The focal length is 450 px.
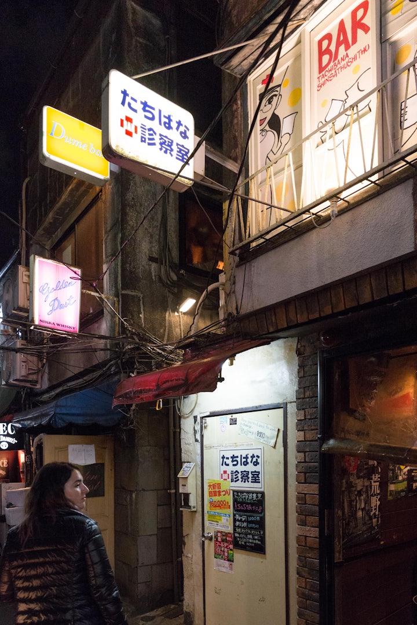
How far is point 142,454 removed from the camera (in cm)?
895

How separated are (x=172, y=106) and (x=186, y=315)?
5.06 m

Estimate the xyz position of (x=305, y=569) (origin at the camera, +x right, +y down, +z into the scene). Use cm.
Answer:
(109, 288, 509)

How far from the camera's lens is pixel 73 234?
1268 cm

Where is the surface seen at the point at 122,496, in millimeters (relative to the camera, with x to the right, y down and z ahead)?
(-1723, 3695, 9094)

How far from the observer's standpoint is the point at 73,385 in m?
10.5

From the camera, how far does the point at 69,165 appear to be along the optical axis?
8.12 m

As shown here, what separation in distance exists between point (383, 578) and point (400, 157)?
506 cm

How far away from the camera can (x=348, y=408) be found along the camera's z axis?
5.11 meters

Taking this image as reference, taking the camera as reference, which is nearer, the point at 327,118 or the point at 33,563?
the point at 33,563

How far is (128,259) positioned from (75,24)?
750cm

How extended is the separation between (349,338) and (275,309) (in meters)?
0.93

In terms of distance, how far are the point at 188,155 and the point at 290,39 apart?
1954 millimetres

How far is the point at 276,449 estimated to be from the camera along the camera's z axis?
5.86 meters

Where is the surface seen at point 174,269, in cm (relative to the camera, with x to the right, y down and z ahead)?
(-78, -96, 1028)

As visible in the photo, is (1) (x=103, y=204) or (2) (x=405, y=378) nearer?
(2) (x=405, y=378)

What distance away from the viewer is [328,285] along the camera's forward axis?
4680 millimetres

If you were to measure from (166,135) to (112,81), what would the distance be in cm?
92

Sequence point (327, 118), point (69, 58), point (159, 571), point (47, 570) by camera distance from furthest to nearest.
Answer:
point (69, 58) → point (159, 571) → point (327, 118) → point (47, 570)

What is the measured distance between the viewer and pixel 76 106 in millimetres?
12258

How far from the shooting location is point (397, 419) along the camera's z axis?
4.85m

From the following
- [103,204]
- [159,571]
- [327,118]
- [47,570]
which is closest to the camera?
[47,570]

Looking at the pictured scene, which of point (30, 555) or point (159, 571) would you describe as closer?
point (30, 555)
